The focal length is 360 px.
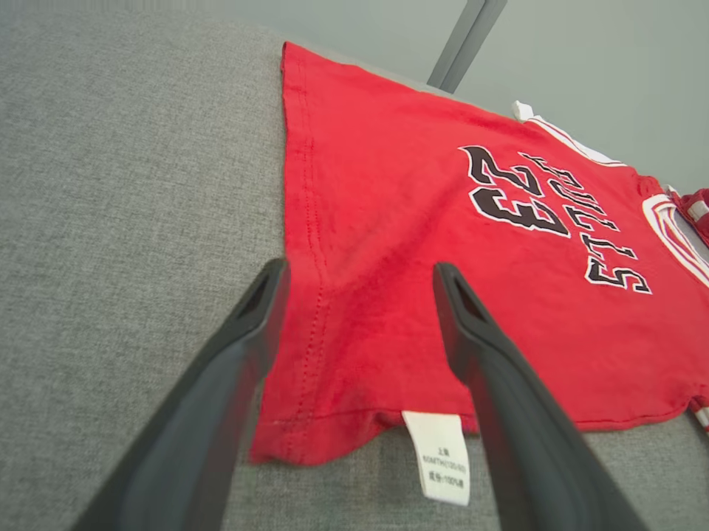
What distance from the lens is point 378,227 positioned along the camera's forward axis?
0.595ft

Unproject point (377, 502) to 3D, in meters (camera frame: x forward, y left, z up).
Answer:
(0.129, -0.008, -0.085)

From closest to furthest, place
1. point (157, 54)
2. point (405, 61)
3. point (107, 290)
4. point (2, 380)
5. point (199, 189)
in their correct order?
1. point (2, 380)
2. point (107, 290)
3. point (199, 189)
4. point (157, 54)
5. point (405, 61)

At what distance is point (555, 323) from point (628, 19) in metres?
0.74

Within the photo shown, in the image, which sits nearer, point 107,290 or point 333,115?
point 107,290

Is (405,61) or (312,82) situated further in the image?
(405,61)

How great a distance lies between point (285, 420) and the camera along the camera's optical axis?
0.11 metres

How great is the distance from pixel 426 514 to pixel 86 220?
0.17 m

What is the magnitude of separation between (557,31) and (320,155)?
2.186 ft

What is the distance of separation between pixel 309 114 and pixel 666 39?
80.2 cm

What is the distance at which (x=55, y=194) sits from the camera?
0.14 metres

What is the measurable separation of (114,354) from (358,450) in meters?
0.09

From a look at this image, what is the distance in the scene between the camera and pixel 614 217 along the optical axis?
1.006 ft

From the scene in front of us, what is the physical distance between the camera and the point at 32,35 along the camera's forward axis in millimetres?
193

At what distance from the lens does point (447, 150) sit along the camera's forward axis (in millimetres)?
268

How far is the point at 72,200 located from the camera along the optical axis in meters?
0.14

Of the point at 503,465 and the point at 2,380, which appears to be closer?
the point at 503,465

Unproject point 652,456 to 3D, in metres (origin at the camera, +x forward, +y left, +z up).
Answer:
(0.182, -0.153, -0.098)

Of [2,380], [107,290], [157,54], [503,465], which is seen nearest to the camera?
[503,465]

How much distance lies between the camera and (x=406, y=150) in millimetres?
250

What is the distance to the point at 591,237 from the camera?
26.8cm

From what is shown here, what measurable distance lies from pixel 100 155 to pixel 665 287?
0.37 meters

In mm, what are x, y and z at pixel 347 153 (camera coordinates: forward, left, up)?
(223, 4, 70)
